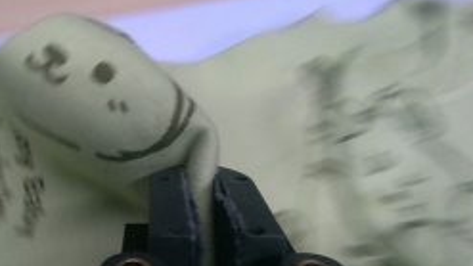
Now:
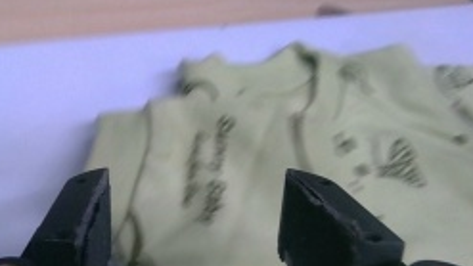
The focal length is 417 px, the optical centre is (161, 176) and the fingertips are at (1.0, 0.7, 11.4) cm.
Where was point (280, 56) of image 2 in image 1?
[390, 9]
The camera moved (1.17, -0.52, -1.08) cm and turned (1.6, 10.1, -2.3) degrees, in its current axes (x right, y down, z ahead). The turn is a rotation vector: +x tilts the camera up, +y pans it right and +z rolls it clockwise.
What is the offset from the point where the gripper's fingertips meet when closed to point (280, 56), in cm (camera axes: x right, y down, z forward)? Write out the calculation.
In image 1: (390, 9)
Lens distortion: small
Without the rotation = (390, 9) rotated by (-1.6, -10.1, 2.3) degrees = (306, 41)
Shift in x = 306 − 280 = 26 px
Pixels from centre = 306 − 161 = 145 px
Depth = (focal length × move right − pixels from centre × move ahead) ÷ shift = (417 × 1.17 − 145 × (-1.08)) ÷ 26 = (487.89 − (-156.6)) ÷ 26 = 644.49 ÷ 26 = 24.8 cm
Right of the camera = (x − centre x) × depth ÷ focal length = (280 − 161) × 24.8 ÷ 417 = 7.1 cm
Down from the camera = (y − centre y) × depth ÷ focal length = (56 − 176) × 24.8 ÷ 417 = -7.1 cm
Offset = (right, down, depth) − fingertips = (7.1, -7.1, 24.8) − (1.0, 0.7, 11.4) = (6.1, -7.8, 13.4) cm
Between the fingers? no
